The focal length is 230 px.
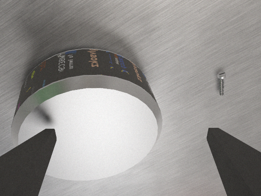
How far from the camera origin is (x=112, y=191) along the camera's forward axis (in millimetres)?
236

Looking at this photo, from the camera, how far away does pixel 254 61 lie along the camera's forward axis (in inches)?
6.40

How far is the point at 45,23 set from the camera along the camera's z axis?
118mm

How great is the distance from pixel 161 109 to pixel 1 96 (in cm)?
10.9

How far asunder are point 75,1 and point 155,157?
151 millimetres

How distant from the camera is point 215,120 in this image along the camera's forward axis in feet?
0.641

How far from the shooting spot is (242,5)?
0.134 m

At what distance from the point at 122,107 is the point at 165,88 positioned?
0.054 metres

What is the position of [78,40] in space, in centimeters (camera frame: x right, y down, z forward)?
(-2.8, -3.2, 12.7)

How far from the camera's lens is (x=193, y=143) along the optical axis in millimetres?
210

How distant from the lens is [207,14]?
133 millimetres

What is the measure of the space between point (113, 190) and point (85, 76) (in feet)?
0.550

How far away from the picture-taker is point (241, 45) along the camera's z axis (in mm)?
151

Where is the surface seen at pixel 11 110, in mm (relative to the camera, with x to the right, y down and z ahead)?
(-77, 8, 147)

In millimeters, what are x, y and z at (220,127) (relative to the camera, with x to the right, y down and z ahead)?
(78, 26, 203)

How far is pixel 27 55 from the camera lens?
0.414 feet

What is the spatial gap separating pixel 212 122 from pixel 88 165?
0.365 feet
